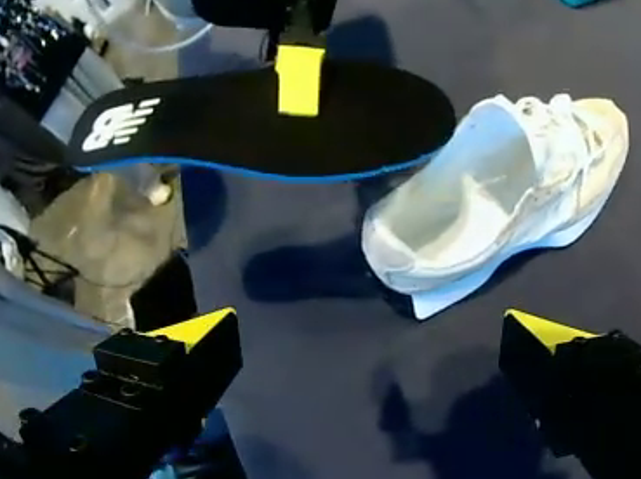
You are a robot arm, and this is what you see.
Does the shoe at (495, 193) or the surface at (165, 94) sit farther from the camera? shoe at (495, 193)
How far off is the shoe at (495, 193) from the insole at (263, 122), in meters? 0.212
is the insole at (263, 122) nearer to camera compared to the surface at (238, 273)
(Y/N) Y
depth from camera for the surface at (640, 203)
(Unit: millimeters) 259
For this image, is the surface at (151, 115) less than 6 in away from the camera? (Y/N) N
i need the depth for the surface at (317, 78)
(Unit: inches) 7.5
